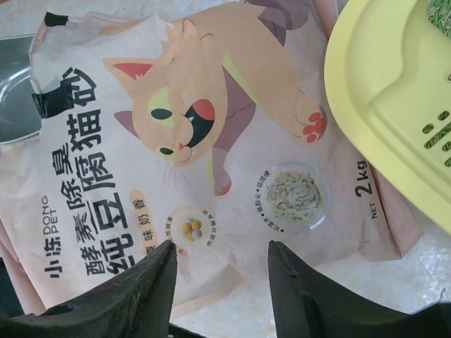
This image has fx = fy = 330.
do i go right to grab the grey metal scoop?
No.
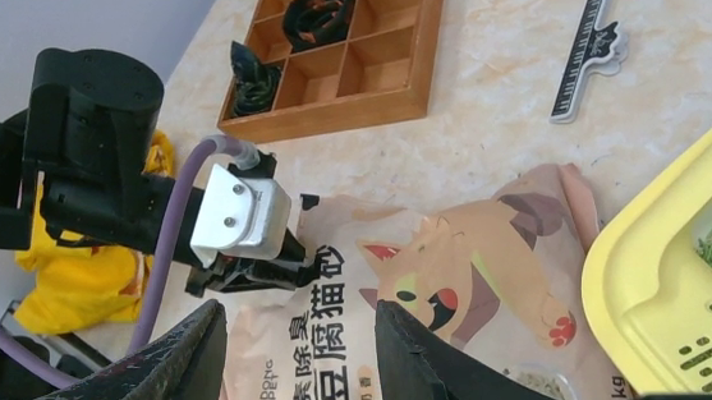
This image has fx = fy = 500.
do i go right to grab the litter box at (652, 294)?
Yes.
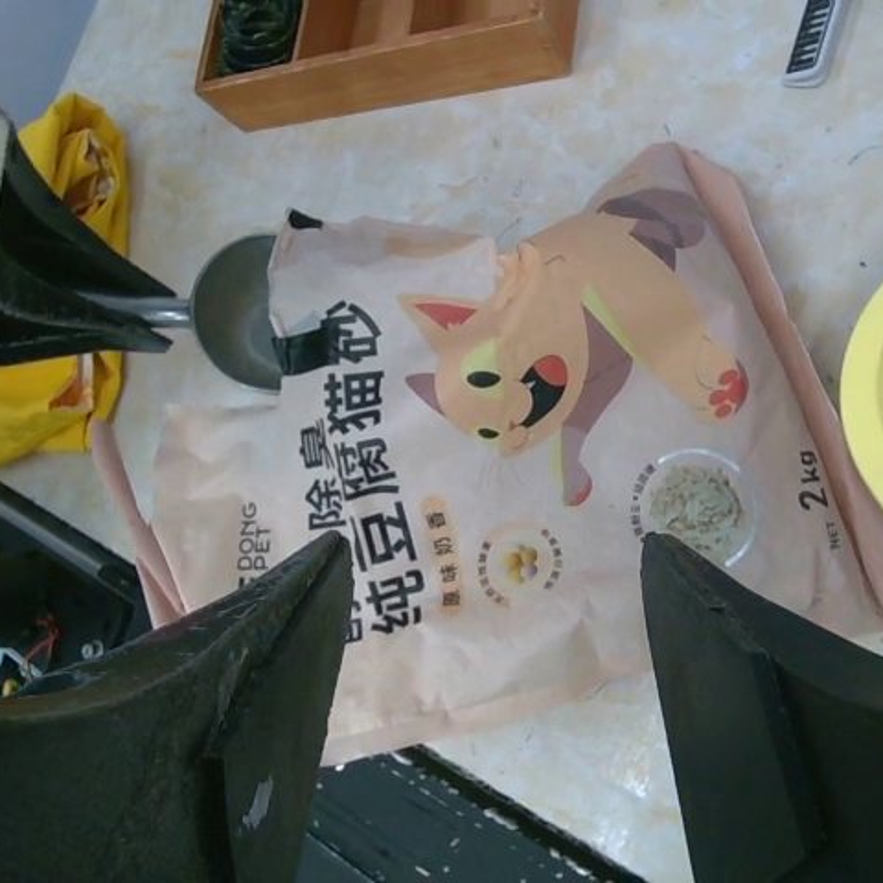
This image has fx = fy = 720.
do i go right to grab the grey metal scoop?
No.
